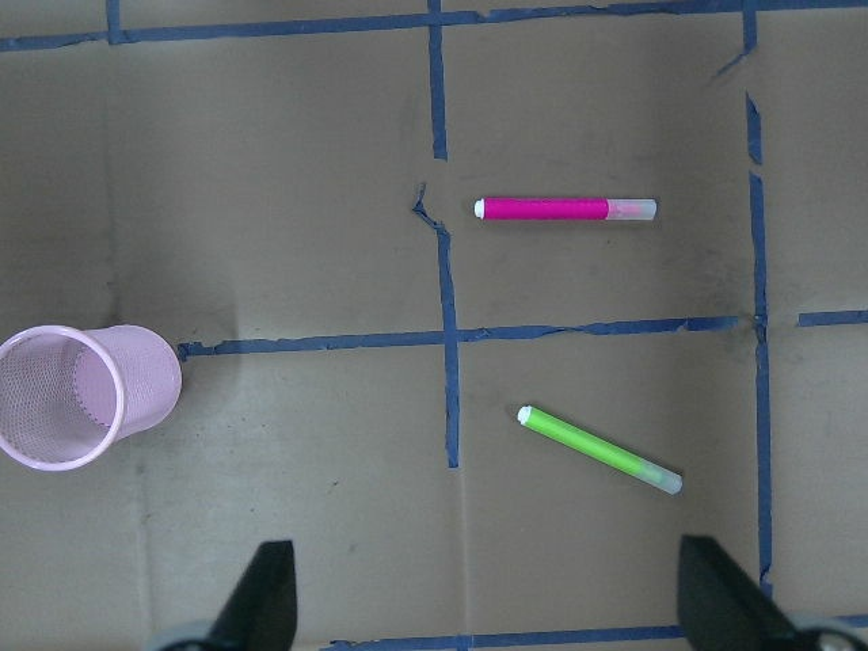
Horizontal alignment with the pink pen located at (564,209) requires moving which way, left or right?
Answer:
right
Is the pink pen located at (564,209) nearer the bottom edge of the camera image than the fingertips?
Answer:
no
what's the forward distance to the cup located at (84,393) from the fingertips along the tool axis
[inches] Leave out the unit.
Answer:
12.1
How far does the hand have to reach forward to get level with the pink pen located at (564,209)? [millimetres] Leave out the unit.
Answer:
317
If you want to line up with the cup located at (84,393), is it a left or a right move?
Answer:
left
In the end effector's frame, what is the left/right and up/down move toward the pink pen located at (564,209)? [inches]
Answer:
right: 3.2, up: 4.5
